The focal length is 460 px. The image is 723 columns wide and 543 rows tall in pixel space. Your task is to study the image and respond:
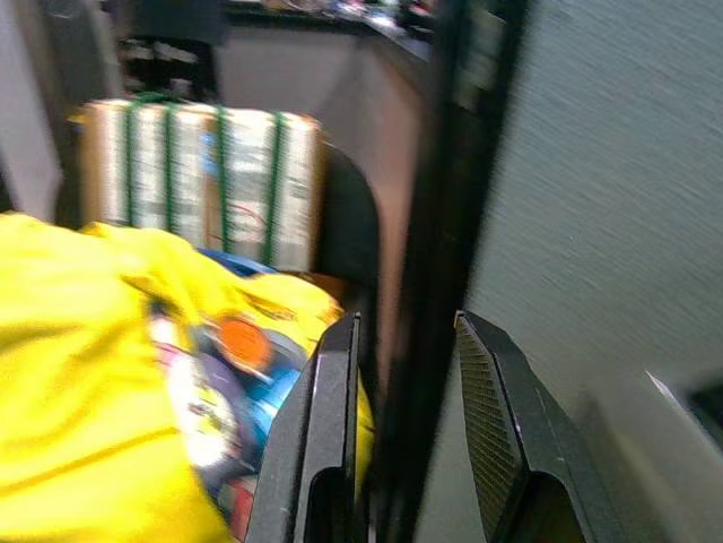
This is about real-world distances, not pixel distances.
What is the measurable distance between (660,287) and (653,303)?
0.015 m

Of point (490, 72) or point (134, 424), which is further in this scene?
point (490, 72)

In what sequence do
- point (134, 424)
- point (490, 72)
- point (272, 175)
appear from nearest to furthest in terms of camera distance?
point (134, 424) < point (490, 72) < point (272, 175)

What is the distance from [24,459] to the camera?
201mm

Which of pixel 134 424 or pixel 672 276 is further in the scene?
pixel 672 276

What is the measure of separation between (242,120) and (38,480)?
0.369 meters

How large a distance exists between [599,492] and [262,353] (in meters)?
0.229

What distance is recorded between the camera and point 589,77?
0.863 feet

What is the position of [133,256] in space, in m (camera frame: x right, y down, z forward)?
(-0.138, -0.006, 0.280)

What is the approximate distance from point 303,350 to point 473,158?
0.571ft

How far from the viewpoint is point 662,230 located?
317 mm

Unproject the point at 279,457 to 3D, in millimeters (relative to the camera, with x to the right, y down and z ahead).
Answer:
(-12, 29, 68)

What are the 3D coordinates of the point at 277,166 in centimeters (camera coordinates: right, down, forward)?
(-8.7, -10.4, 48.4)

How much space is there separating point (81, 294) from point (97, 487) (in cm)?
10.1

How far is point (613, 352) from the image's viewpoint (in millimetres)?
375

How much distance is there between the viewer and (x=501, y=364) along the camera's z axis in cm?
8.4

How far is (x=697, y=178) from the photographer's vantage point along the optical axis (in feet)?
0.974

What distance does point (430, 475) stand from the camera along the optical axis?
47.9 centimetres

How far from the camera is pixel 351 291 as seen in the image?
0.600 metres

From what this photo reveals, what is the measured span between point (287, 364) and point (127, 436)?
0.300 ft

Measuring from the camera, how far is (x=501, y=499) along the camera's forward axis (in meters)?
0.072

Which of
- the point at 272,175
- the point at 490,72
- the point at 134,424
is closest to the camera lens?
the point at 134,424

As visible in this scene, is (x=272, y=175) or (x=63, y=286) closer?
(x=63, y=286)
